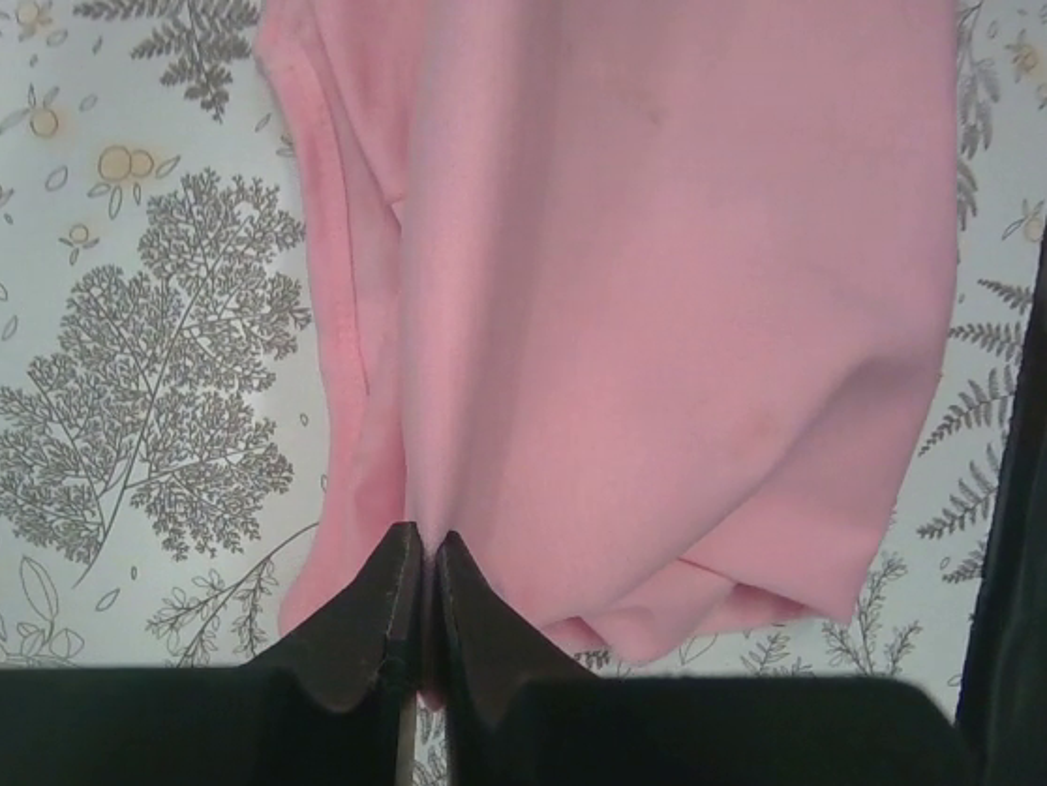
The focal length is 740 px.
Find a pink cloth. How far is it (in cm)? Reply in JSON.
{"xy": [631, 242], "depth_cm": 19.0}
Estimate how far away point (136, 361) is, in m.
0.23
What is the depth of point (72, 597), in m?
0.22
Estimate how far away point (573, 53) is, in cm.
18.2
